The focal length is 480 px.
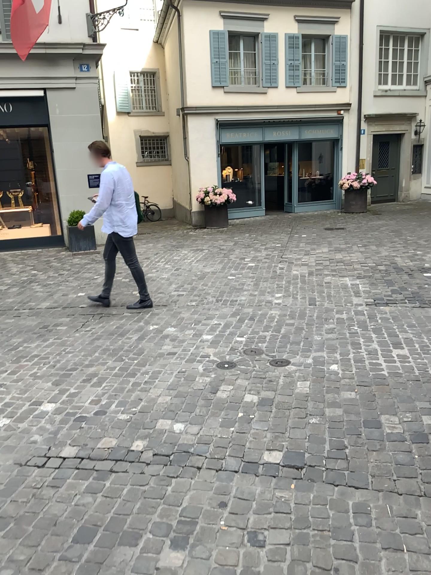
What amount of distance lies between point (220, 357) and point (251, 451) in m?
1.30

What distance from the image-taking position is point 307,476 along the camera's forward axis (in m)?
2.45

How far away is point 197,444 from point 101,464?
547mm

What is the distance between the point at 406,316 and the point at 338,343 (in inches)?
39.1

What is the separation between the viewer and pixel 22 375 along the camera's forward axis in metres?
3.79

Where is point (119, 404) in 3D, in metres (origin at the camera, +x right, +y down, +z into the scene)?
(-0.65, 0.84, 3.26)

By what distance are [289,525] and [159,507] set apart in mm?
613

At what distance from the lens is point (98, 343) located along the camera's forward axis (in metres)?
4.35

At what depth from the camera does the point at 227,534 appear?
207cm

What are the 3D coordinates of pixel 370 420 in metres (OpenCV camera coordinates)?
(0.95, 0.84, 2.90)

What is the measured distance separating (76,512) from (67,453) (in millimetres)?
534

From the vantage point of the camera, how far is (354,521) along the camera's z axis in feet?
6.98

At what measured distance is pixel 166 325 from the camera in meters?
4.76

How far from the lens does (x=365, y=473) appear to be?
244cm

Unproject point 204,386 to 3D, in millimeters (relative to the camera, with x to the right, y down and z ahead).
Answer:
(-74, 754, 3438)

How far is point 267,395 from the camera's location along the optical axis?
3.26 metres

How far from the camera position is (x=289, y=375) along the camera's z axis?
3535 mm
